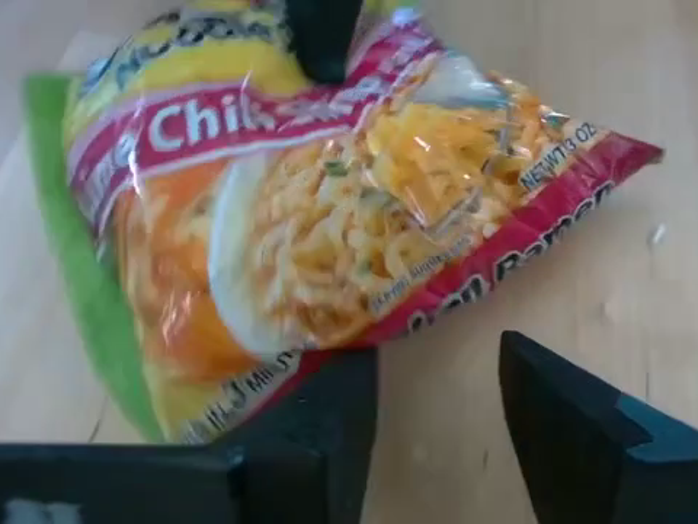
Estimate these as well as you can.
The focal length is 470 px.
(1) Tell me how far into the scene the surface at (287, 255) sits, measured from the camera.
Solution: 3.9 inches
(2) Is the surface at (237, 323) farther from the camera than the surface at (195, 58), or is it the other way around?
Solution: the surface at (195, 58)
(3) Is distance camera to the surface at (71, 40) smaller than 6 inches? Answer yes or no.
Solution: no
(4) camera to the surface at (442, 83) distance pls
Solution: 4.6 inches
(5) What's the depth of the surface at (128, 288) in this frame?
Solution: 4.3 inches
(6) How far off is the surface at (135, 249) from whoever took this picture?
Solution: 4.3 inches
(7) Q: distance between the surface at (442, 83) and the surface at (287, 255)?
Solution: 2.4 inches
